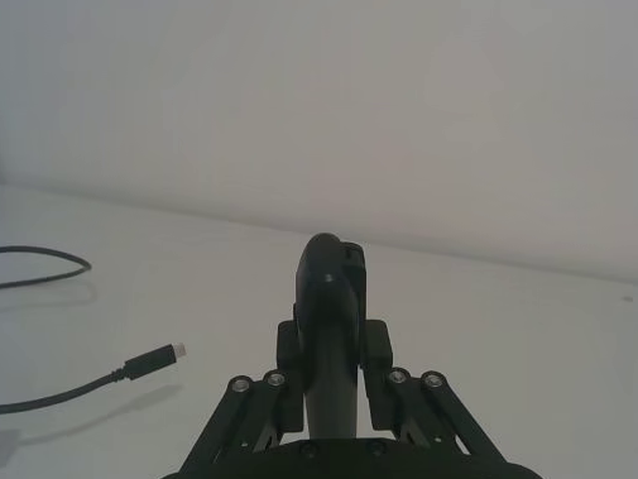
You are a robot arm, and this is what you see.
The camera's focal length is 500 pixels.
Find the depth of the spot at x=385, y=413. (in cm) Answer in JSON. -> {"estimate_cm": 14.6}
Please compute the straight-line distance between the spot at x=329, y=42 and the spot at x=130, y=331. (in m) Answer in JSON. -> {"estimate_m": 0.344}
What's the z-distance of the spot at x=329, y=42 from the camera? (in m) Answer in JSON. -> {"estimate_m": 0.515}
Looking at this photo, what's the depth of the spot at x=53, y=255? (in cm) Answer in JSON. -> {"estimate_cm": 53.6}
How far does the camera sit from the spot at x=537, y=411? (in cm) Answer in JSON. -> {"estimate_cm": 34.8}
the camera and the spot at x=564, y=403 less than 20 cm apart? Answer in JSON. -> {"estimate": false}
